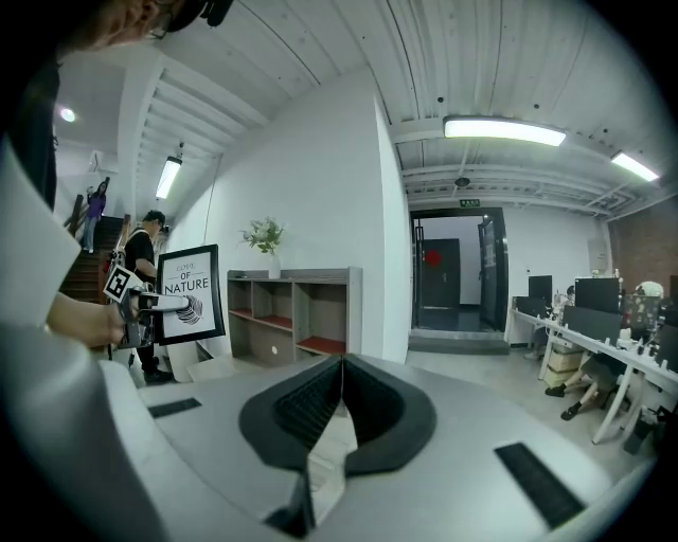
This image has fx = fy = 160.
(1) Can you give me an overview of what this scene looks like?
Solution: This is a bright indoor office with white walls, a white ceiling and long strip lights. On the left, a framed print is held up near a low cabinet with a plant on top, and people can be seen by a staircase. On the right, people sit at a long white desk with dark monitors, and a dark doorway stands in the middle of the background.
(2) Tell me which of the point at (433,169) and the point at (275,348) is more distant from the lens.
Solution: The point at (433,169).
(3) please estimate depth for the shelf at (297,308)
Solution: 0.66 metres.
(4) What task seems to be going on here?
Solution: Handling a framed picture
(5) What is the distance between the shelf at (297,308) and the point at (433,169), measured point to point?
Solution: 2.31 metres.
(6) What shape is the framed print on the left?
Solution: The framed print is rectangular.
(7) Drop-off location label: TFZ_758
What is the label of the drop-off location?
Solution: The drop-off location label is TFZ_758.
